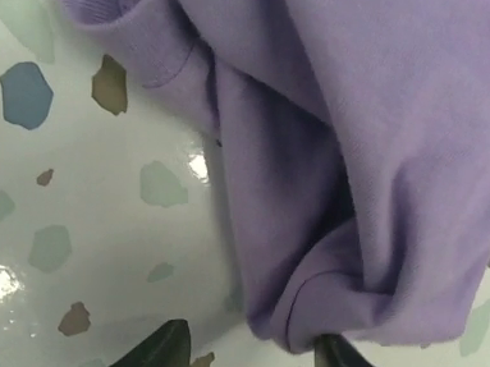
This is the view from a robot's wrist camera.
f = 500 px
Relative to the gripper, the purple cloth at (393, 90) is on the right.
